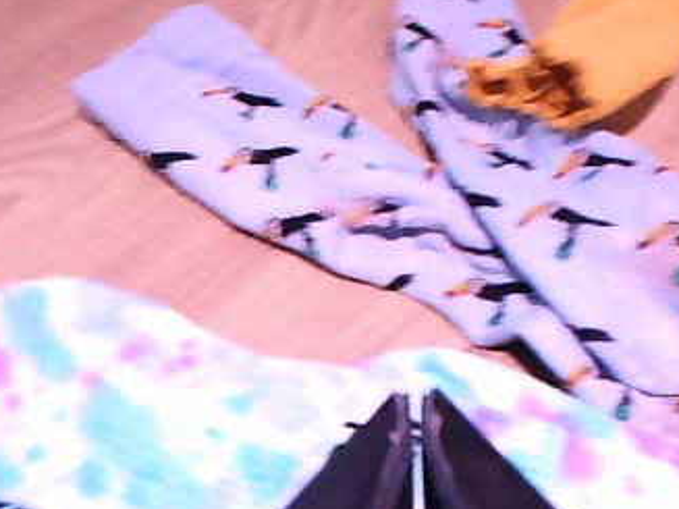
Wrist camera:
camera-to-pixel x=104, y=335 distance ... 31.1 centimeters.
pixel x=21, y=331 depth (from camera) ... 30.9 centimeters.
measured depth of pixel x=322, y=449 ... 27.8 centimeters.
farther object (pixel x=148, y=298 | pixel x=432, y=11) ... Pixel x=432, y=11.
